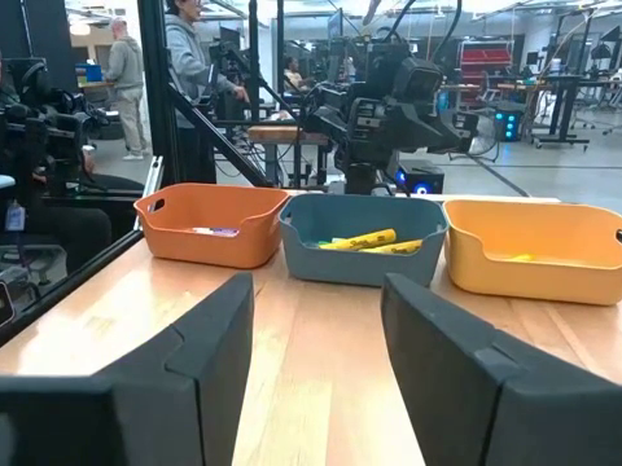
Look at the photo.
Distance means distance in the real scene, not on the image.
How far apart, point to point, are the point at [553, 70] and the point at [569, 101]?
0.314 m
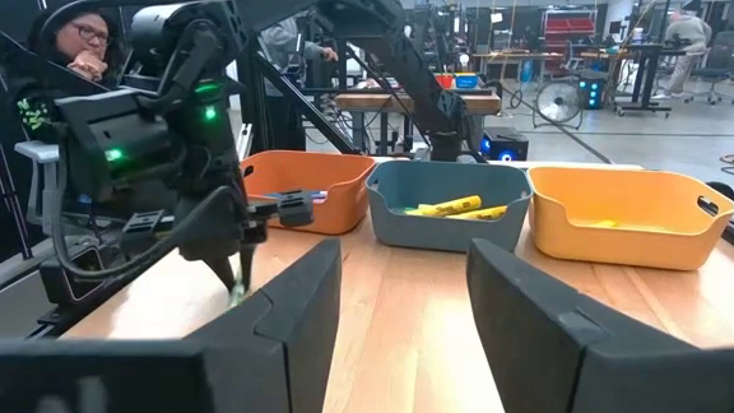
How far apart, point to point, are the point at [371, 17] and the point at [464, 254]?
0.312 m
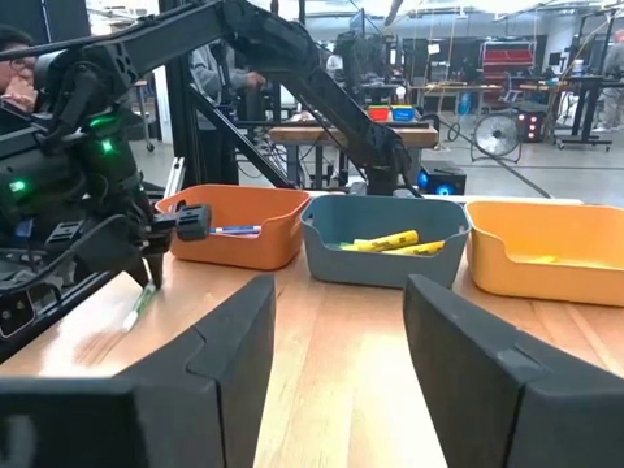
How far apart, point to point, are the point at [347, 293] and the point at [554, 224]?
0.312 m
